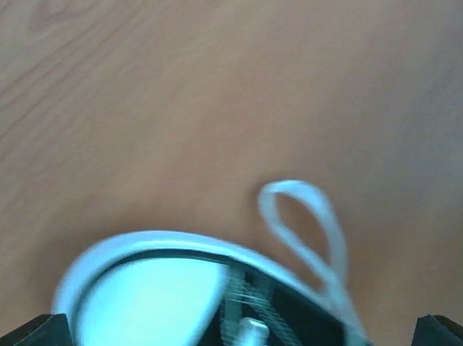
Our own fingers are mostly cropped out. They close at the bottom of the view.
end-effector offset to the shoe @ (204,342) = left 16 millimeters / down 66 millimeters / forward 65 millimeters
